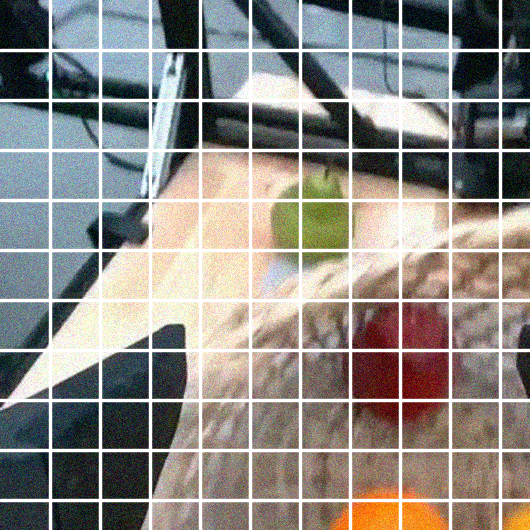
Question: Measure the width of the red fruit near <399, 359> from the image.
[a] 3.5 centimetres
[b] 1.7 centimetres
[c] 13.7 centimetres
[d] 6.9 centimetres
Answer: d

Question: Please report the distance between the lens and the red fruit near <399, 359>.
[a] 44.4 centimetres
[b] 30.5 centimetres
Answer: b

